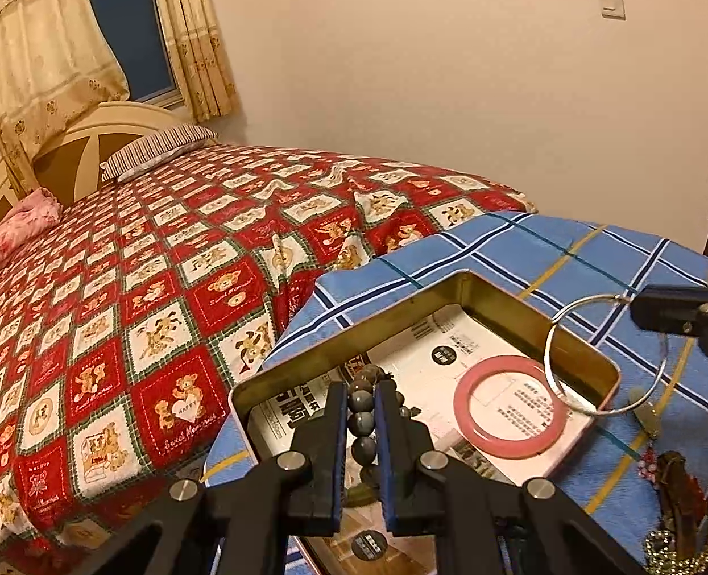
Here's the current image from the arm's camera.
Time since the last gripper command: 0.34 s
Query: How far does the open gold tin box at column 473, row 285 sit from pixel column 619, row 463, in inches? Answer in JSON.
Result: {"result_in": 6.9}
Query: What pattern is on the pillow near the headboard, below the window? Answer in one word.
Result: Striped
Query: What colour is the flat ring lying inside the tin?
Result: The flat ring in the tin is pink.
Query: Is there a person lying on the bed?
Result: No, nobody is lying on the bed.
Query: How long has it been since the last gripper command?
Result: It has been 0.34 s since the last gripper command.
